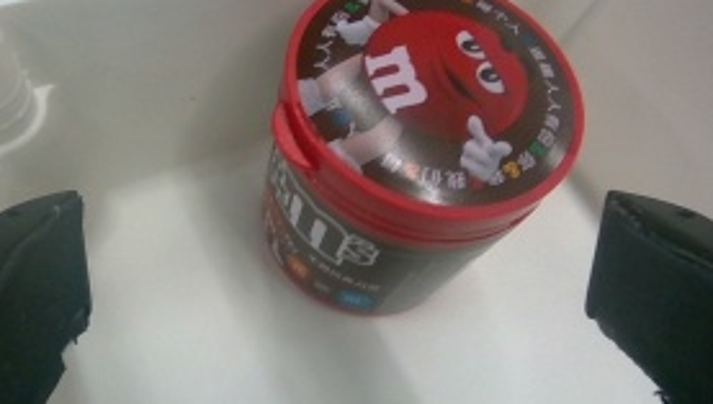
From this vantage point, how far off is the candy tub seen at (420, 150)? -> about 0.109 meters
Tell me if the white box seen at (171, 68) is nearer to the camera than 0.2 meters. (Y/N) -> Y
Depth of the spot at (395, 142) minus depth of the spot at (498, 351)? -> about -0.065 meters
